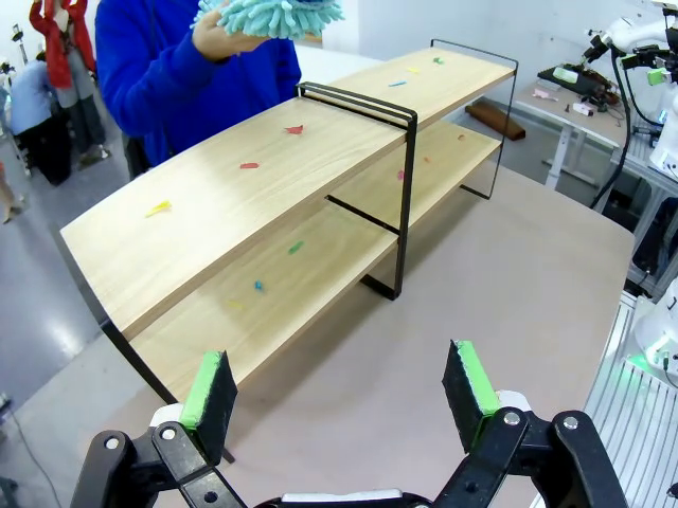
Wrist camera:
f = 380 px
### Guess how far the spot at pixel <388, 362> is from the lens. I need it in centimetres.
About 61.7 cm.

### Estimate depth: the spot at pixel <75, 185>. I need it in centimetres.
Maybe 251.3 cm.

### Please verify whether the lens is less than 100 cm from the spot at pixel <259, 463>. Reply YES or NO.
YES

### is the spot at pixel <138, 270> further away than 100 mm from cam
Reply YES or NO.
YES

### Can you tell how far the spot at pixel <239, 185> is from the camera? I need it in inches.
Roughly 15.2 in from the viewpoint.

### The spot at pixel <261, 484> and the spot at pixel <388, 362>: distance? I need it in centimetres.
28.2 cm or so.

